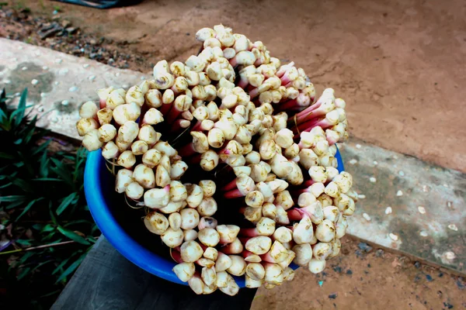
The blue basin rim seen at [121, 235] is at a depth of 68.1 centimeters.
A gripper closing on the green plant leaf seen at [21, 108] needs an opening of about 1.7 centimeters.
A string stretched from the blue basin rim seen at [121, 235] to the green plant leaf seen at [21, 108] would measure 69.7 centimeters.
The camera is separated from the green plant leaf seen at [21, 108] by 124.2 centimeters.
